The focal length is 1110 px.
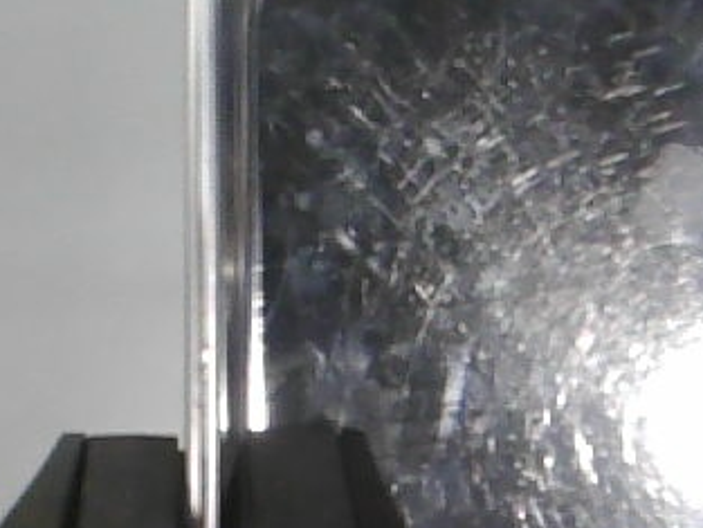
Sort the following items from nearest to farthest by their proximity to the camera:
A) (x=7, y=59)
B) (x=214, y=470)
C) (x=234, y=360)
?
(x=214, y=470)
(x=234, y=360)
(x=7, y=59)

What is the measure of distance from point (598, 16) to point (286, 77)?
6.3cm

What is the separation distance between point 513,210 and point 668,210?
0.03 metres

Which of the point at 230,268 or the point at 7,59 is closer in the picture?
the point at 230,268

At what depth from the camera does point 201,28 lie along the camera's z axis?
182 millimetres

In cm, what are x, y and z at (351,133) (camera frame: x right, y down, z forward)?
(0.0, -2.1, 18.4)

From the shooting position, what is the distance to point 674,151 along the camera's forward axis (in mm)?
205

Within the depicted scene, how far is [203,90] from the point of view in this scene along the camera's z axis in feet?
0.57

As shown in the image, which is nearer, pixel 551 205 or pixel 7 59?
pixel 551 205

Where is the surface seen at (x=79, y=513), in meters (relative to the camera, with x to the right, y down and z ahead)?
(-0.025, 0.023, 0.101)

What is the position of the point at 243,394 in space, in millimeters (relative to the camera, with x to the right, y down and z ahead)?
(-16, 19, 166)

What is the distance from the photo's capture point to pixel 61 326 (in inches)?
54.16

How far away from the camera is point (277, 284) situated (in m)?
0.17

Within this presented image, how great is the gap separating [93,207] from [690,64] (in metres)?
1.36

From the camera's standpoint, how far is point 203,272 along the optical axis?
157 millimetres

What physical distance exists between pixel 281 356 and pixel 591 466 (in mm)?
50

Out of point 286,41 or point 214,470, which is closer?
point 214,470

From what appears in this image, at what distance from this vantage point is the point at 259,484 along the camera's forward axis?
0.11 meters

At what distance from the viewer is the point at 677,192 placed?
0.20 metres

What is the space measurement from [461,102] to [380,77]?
0.047 feet

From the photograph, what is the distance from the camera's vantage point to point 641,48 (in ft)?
0.69

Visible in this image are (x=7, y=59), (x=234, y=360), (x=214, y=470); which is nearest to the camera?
(x=214, y=470)

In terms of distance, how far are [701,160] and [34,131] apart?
148.0 centimetres
